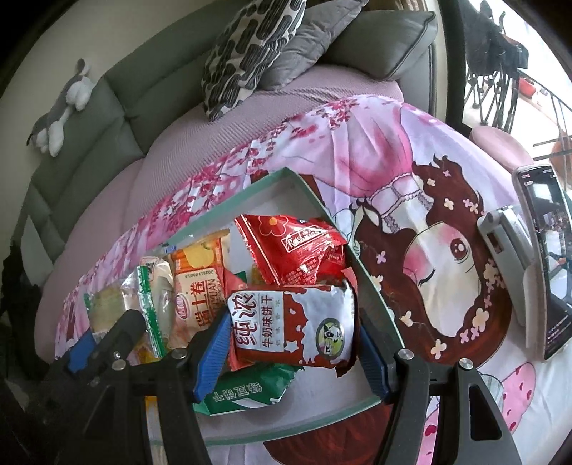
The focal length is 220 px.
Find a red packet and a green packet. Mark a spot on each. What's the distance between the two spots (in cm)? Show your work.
Red packet: at (293, 247), depth ~ 13.7 cm
Green packet: at (247, 390), depth ~ 11.9 cm
Gap in the image plane ~ 9.6 cm
Depth gap = 13.7 - 11.9 = 1.8 cm
Distance = sqrt(gap in the image plane**2 + depth gap**2) = sqrt(9.6**2 + 1.8**2) = 9.8 cm
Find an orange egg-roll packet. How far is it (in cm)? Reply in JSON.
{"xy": [200, 286], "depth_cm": 14.2}
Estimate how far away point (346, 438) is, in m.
0.115
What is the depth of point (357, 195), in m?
0.213
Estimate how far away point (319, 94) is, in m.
0.378
